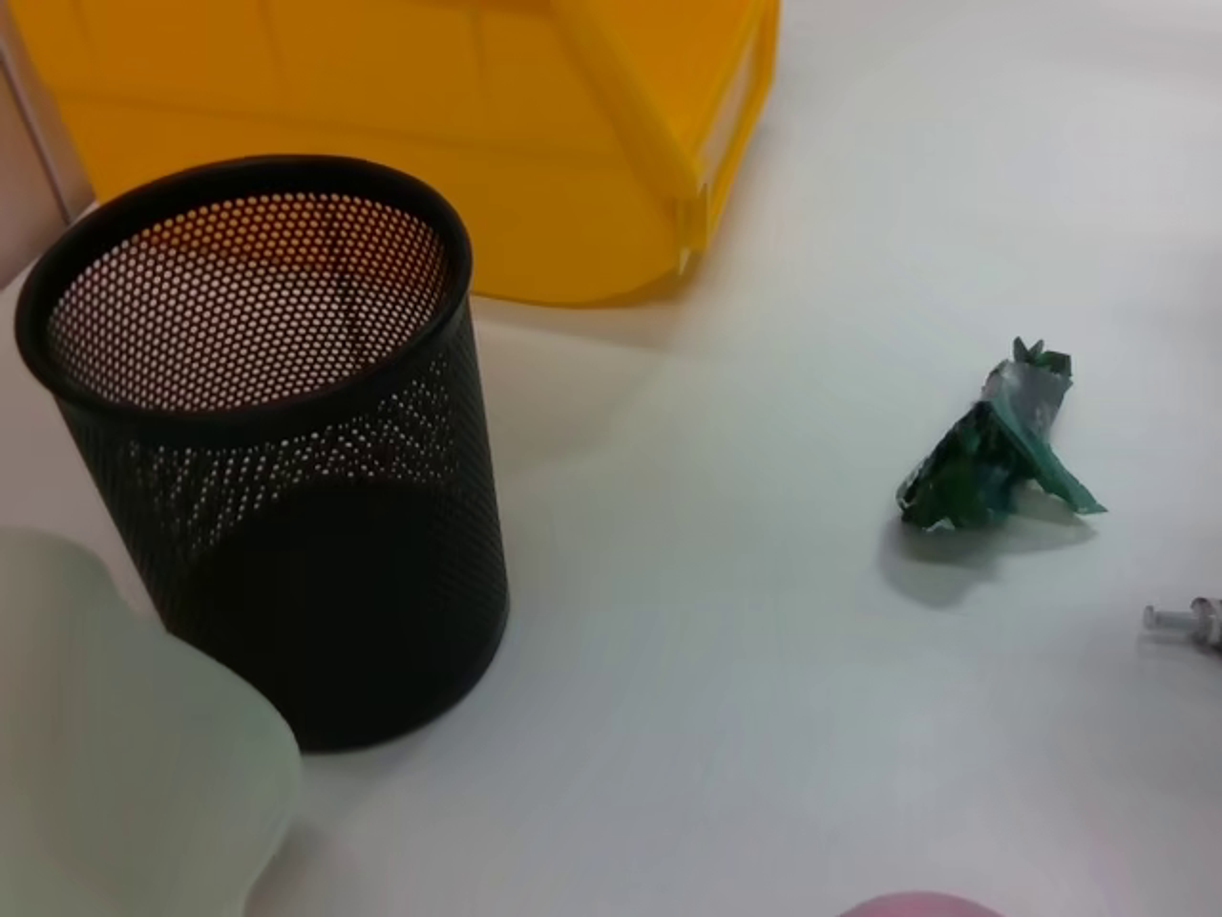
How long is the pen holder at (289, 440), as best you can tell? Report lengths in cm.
Roughly 12.9 cm at its longest.

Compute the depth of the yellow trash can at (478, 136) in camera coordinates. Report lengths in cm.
The yellow trash can at (478, 136) sits about 32.6 cm away.

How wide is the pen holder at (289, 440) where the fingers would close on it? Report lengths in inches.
3.0 in, roughly.

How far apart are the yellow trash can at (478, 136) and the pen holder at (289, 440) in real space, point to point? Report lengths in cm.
My estimate is 15.8 cm.

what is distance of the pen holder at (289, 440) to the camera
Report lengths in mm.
195 mm or so.

